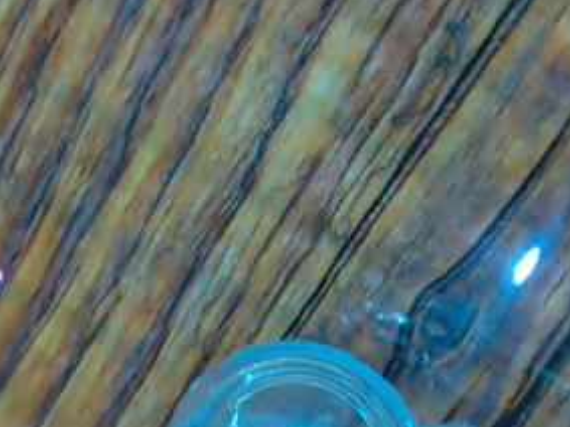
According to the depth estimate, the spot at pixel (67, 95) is 35.1 cm from the camera.
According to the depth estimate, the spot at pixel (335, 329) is 36.6 cm from the camera.
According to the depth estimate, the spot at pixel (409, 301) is 36.4 cm from the camera.
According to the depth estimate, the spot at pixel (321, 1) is 34.4 cm from the camera.
